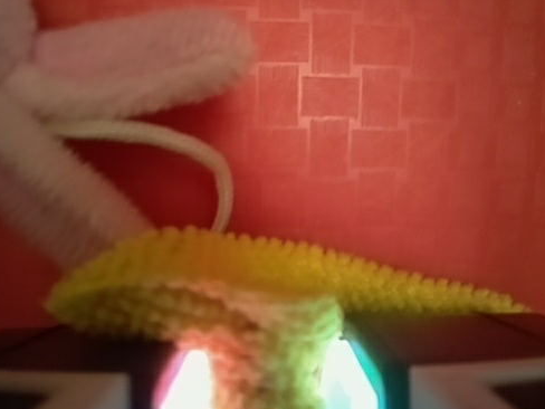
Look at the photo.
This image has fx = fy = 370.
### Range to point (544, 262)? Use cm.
7.1

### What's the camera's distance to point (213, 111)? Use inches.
2.4

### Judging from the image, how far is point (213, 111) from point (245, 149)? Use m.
0.008

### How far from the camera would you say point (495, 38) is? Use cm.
6.4

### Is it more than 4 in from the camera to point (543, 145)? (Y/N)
N

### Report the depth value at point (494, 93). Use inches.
2.6

